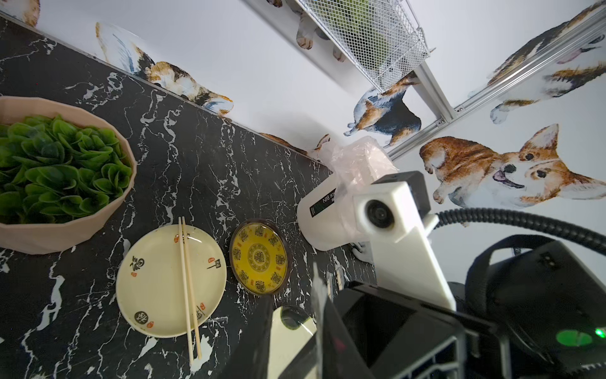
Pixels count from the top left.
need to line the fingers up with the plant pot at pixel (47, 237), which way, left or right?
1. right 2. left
2. left
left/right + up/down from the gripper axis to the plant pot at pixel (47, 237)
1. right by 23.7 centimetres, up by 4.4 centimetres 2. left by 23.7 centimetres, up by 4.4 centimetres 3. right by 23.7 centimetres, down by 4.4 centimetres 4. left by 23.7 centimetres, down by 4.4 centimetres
4. left by 23.7 centimetres, down by 4.4 centimetres
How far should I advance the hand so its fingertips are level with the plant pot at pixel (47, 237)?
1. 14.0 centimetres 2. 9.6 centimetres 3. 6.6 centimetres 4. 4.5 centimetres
2. 9.6 centimetres
